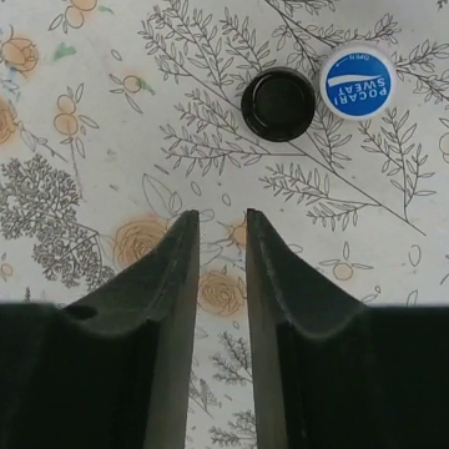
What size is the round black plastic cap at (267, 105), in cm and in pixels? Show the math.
Real size ~ 3.0 cm
Edge pixels: (241, 105), (314, 105)
Size in pixels = 314 - 241 = 73 px
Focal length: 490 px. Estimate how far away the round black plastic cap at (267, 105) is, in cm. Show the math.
Distance from the camera = focal length * real size / size in pixels = 490 * 3.0 / 73 = 20.1 cm
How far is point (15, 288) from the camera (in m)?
0.284
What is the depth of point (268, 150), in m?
0.221
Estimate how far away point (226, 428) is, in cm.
28.4
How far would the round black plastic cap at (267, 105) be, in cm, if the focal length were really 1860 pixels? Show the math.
Distance from the camera = focal length * real size / size in pixels = 1860 * 3.0 / 73 = 76.4 cm
